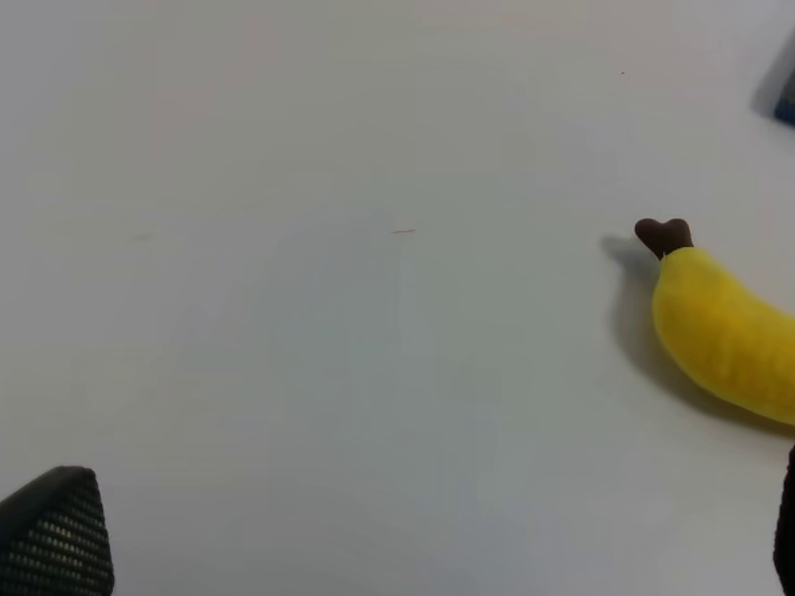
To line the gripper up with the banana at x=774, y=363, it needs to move 0.159 m right.
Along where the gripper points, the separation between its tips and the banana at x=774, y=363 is 0.232 m.
